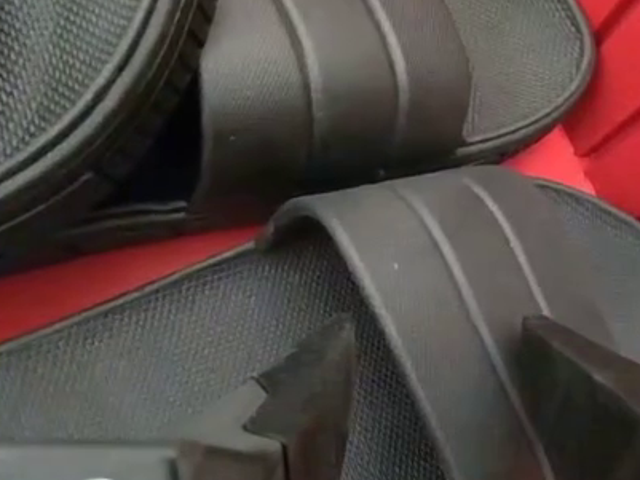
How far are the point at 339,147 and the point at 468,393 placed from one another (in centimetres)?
6.8

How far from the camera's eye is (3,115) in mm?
96

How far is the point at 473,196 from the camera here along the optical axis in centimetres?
11.6

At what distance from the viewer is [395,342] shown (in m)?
0.099

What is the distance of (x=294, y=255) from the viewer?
14.3 centimetres

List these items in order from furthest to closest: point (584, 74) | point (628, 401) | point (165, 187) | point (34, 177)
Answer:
point (584, 74)
point (165, 187)
point (34, 177)
point (628, 401)

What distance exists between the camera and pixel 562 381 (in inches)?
3.12

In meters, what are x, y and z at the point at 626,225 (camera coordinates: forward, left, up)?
(0.159, -0.101, 0.005)

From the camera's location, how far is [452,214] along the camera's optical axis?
111 mm

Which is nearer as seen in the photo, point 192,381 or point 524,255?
point 524,255

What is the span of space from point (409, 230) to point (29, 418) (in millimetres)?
97

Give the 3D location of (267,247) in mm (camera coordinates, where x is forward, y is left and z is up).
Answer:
(142, 14, -2)

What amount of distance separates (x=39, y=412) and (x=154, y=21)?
0.091m

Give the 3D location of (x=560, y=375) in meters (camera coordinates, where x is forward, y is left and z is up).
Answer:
(0.080, -0.039, -0.022)

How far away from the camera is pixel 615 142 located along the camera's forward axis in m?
0.173

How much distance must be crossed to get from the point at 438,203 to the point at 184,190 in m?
0.063

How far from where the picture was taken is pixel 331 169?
0.451ft

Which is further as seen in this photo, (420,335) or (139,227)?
(139,227)

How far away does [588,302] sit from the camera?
0.117 metres

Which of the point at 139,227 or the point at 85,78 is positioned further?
the point at 139,227

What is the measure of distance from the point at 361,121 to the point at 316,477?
88mm

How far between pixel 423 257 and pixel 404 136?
47mm

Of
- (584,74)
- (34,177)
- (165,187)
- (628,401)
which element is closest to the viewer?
(628,401)
